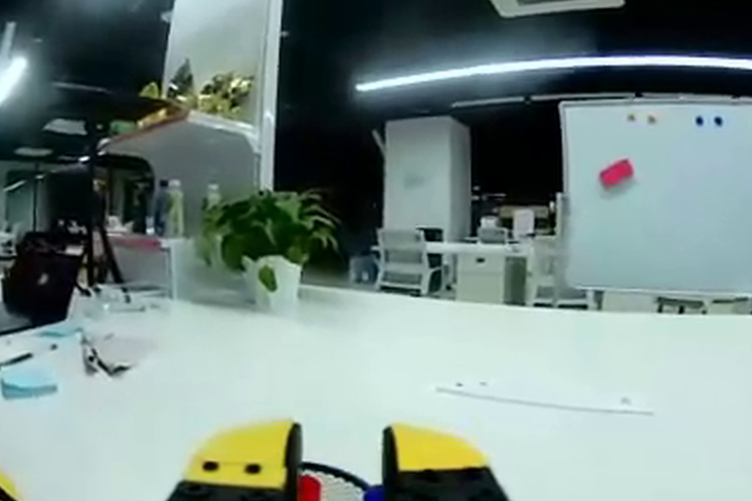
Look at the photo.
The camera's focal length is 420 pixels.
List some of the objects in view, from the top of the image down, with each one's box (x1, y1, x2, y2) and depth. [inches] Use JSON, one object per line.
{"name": "red whiteboard eraser", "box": [600, 158, 633, 188], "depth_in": 41.8}
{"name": "clear plastic bottle", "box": [164, 178, 186, 238], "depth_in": 48.0}
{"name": "potted green plant", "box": [198, 190, 338, 311], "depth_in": 38.9}
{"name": "white office chair", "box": [376, 230, 443, 295], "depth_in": 138.9}
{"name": "blue sticky note pad", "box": [0, 364, 57, 400], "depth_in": 15.5}

